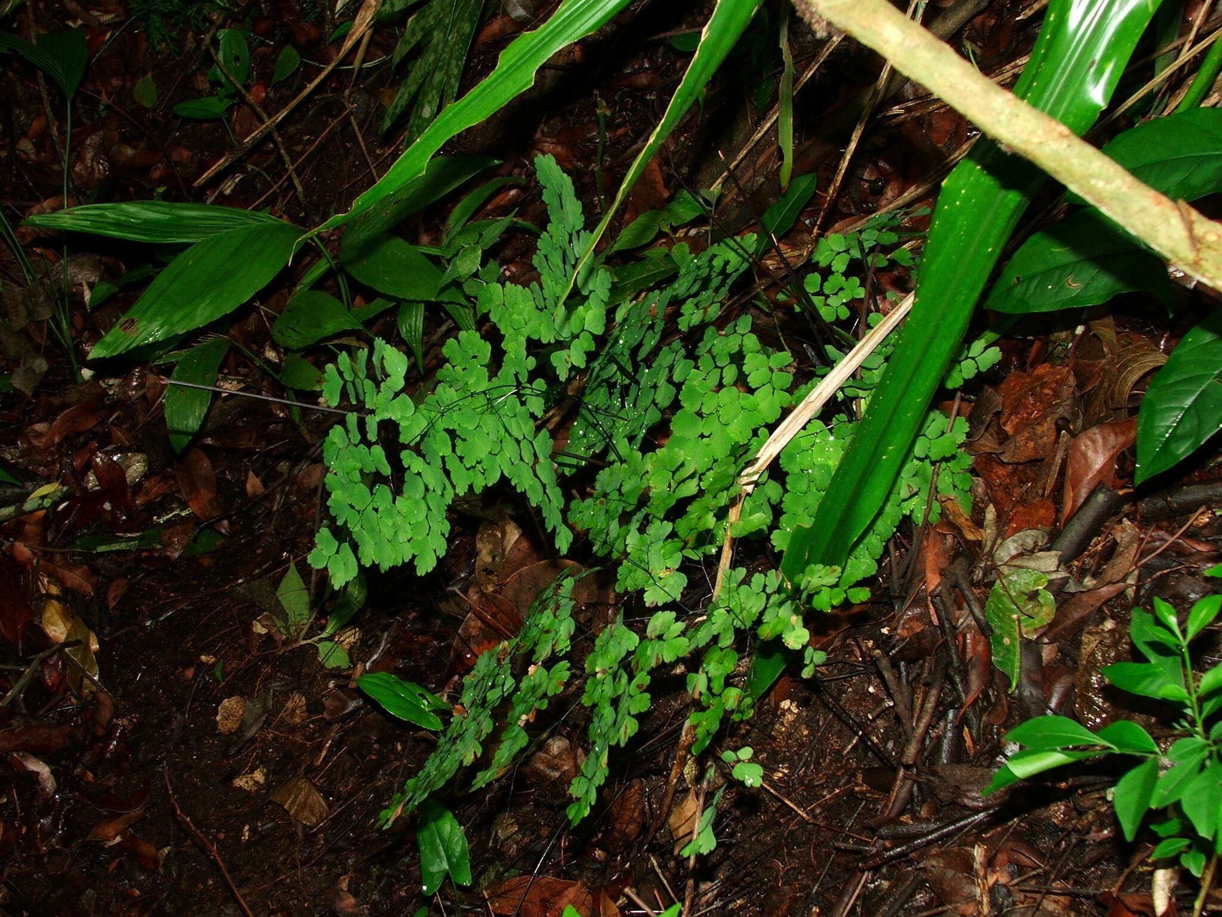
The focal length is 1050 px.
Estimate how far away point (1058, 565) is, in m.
0.663
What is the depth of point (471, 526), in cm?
92.7
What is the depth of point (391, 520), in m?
0.588
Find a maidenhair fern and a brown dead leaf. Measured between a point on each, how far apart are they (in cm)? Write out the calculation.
Maidenhair fern: at (633, 494), depth ≈ 63.1 cm
Brown dead leaf: at (1094, 461), depth ≈ 66.7 cm
Difference across the image ≈ 29.5 cm
Depth difference = 66.7 − 63.1 = 3.6 cm
Straight-line distance = √(difference across the image² + depth difference²) = √(29.5² + 3.6²) = 29.7 cm
